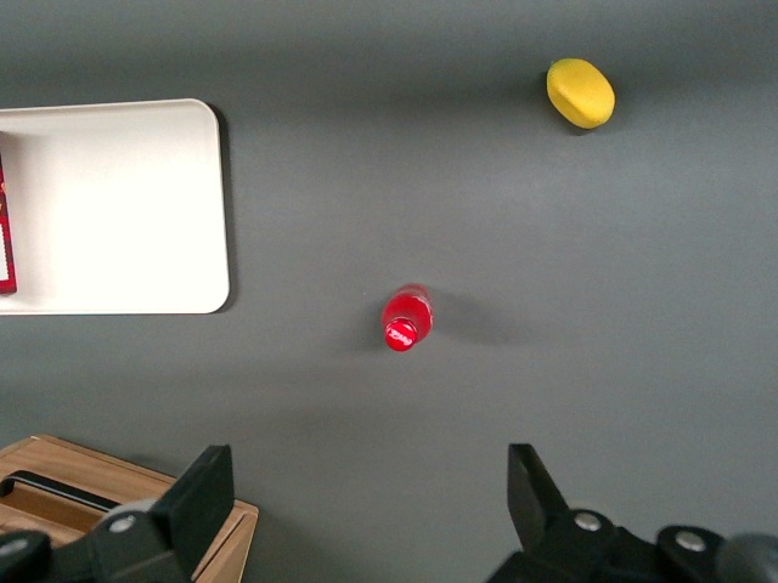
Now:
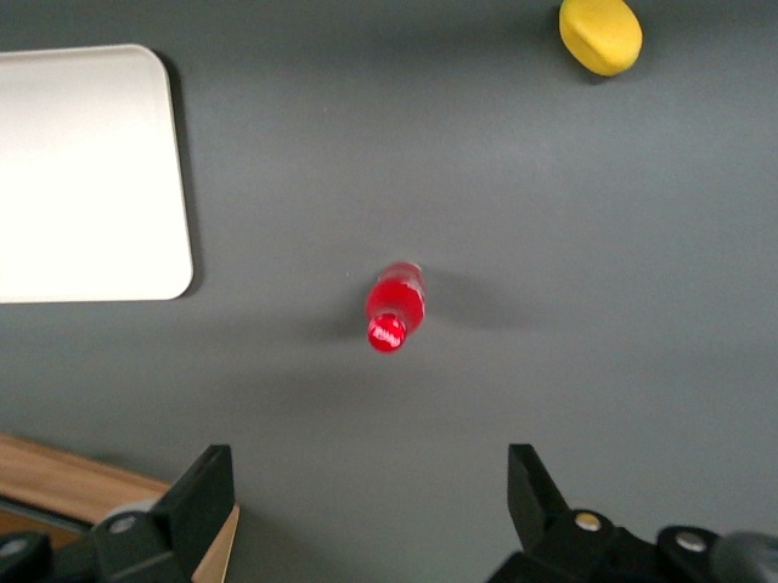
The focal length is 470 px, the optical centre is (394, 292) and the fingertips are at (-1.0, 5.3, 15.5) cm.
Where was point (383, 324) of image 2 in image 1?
[397, 327]
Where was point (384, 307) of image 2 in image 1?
[398, 314]
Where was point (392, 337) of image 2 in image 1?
[405, 337]
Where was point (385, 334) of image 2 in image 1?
[400, 335]
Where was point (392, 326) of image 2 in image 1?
[405, 329]
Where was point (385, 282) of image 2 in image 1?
[398, 297]
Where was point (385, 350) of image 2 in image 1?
[399, 349]
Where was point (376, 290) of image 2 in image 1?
[390, 303]
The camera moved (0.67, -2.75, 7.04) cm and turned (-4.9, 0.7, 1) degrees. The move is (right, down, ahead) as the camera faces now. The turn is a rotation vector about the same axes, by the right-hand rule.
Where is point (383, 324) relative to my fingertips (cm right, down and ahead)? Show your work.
Same point in image 1: (397, 327)
Lens distortion: small
Without the rotation = (397, 327) rotated by (4.9, -0.7, -1) degrees = (392, 287)
Parallax in y = 287 - 324 = -37 px
Pixels from centre = 287 - 292 = -5 px
Depth = (focal length * move down - pixels from centre * move ahead) / parallax = (470 * (-2.75) - (-5) * 7.04) / (-37) = (-1292.5 - (-35.2)) / (-37) = -1257.3 / (-37) = 34.0 cm
Right of the camera = (x - centre x) * depth / focal length = (383 - 394) * 34.0 / 470 = -0.8 cm
Down from the camera = (y - centre y) * depth / focal length = (324 - 292) * 34.0 / 470 = 2.3 cm
From the fingertips = (right, down, depth) - fingertips = (-0.8, 2.3, 34.0) - (-1.0, 5.3, 15.5) = (0.2, -3.0, 18.5) cm
Between the fingers? no
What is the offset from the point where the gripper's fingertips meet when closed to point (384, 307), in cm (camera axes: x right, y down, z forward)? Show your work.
Same point in image 1: (398, 314)
Lens distortion: small
Without the rotation = (398, 314) rotated by (4.9, -0.7, -1) degrees = (392, 274)
Parallax in y = 274 - 307 = -33 px
Pixels from centre = 274 - 292 = -18 px
Depth = (focal length * move down - pixels from centre * move ahead) / parallax = (470 * (-2.75) - (-18) * 7.04) / (-33) = (-1292.5 - (-126.72)) / (-33) = -1165.78 / (-33) = 35.3 cm
Right of the camera = (x - centre x) * depth / focal length = (384 - 394) * 35.3 / 470 = -0.8 cm
Down from the camera = (y - centre y) * depth / focal length = (307 - 292) * 35.3 / 470 = 1.1 cm
From the fingertips = (right, down, depth) - fingertips = (-0.8, 1.1, 35.3) - (-1.0, 5.3, 15.5) = (0.2, -4.2, 19.8) cm
Between the fingers? no
